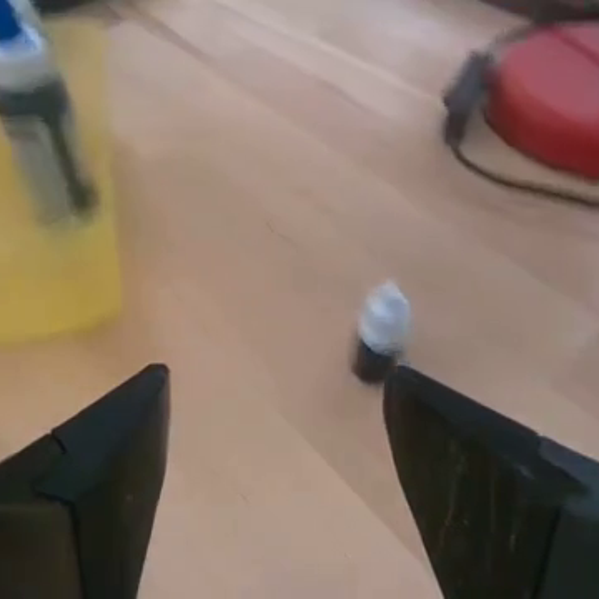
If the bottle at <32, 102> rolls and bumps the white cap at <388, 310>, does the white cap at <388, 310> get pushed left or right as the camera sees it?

right

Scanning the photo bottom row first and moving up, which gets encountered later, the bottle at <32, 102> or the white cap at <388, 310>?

the bottle

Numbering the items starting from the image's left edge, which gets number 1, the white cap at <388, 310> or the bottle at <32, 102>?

the bottle

